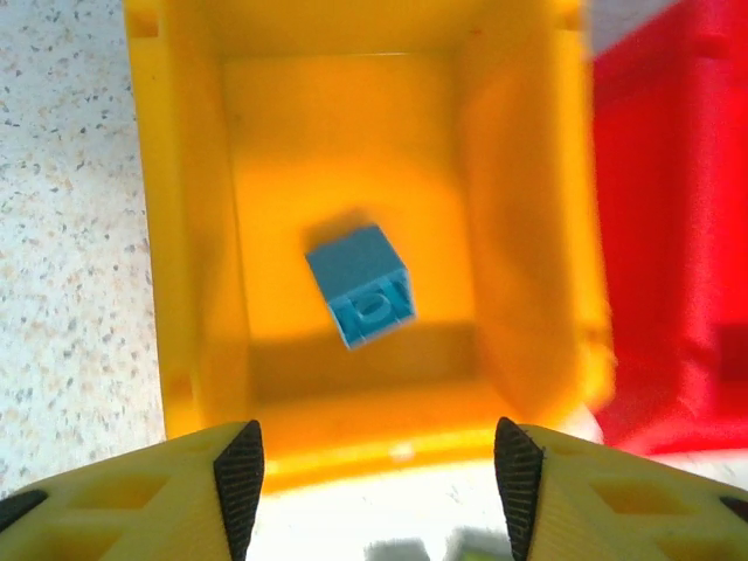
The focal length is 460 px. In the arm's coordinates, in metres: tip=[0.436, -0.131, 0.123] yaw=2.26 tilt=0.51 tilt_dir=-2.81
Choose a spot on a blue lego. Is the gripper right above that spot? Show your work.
Blue lego: at (362, 302)
Where the gripper would land: (335, 361)
Offset right in the picture ≈ 0.008 m
Offset up in the picture ≈ 0.026 m
Picture right, in the arm's axes = (cos(yaw), sin(yaw)) = (cos(2.26), sin(2.26)) = (-0.636, 0.772)
Picture up, in the arm's axes = (-sin(yaw), cos(yaw)) = (-0.772, -0.636)
Move = offset right × picture right + offset up × picture up = 0.008 × (-0.636, 0.772) + 0.026 × (-0.772, -0.636) = (-0.025, -0.010) m
Goal = tip + move = (0.436, -0.131) + (-0.025, -0.010) = (0.411, -0.141) m
Length of the move = √((-0.025)² + (-0.010)²) = 0.027 m
Lined up (within 0.02 m)? 0.027 ≥ 0.02, so no
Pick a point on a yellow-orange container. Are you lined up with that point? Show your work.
Yellow-orange container: at (187, 234)
Where the gripper would land: (335, 361)
Offset right in the picture ≈ -0.044 m
Offset up in the picture ≈ 0.045 m
Picture right, in the arm's axes = (cos(yaw), sin(yaw)) = (cos(2.26), sin(2.26)) = (-0.636, 0.772)
Picture up, in the arm's axes = (-sin(yaw), cos(yaw)) = (-0.772, -0.636)
Move = offset right × picture right + offset up × picture up = -0.044 × (-0.636, 0.772) + 0.045 × (-0.772, -0.636) = (-0.007, -0.063) m
Goal = tip + move = (0.436, -0.131) + (-0.007, -0.063) = (0.429, -0.194) m
Length of the move = √((-0.007)² + (-0.063)²) = 0.063 m
Lined up (within 0.02 m)? 0.063 ≥ 0.02, so no
